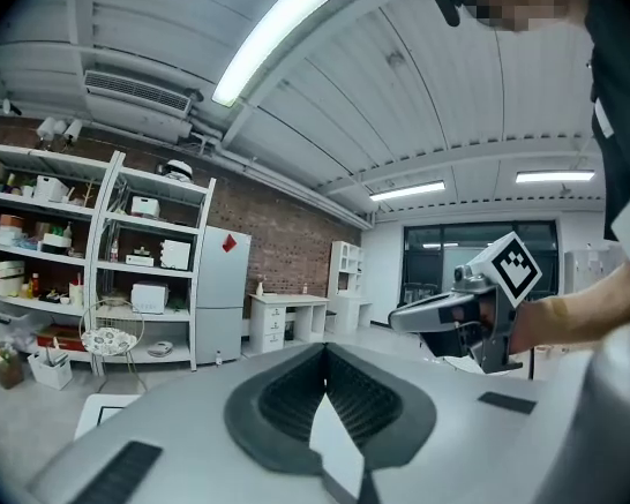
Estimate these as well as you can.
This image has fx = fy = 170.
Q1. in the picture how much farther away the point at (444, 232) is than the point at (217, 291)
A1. 5.9 ft.

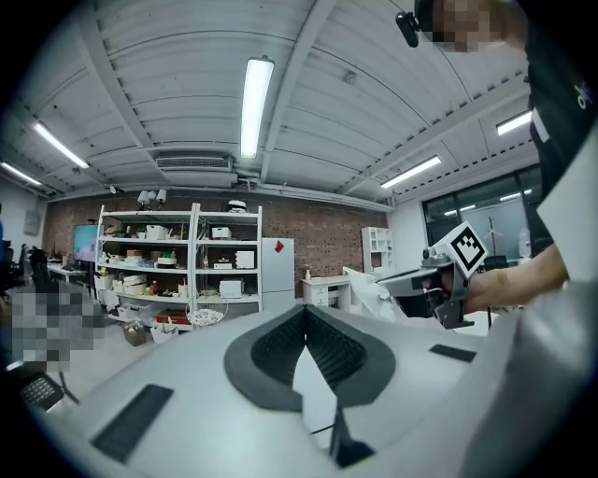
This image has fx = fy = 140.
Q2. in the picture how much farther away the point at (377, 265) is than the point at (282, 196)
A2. 2.1 ft.

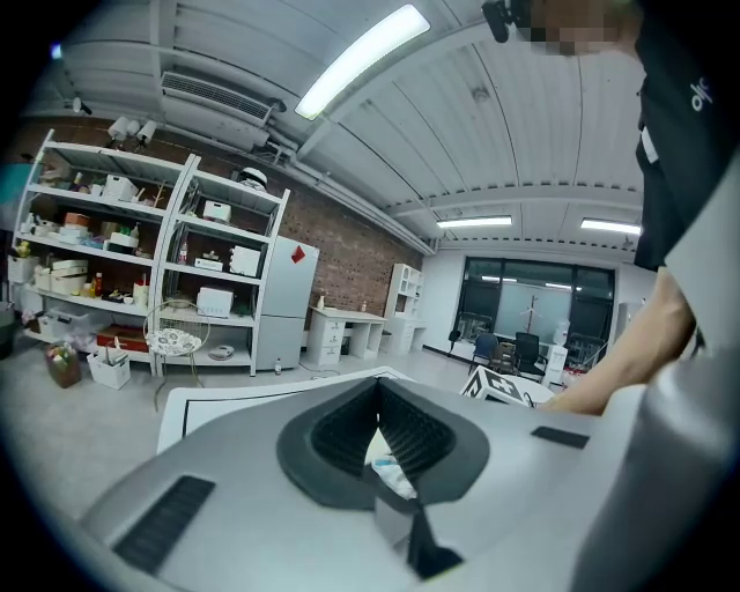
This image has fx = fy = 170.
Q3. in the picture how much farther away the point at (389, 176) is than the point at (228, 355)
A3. 2.9 ft.

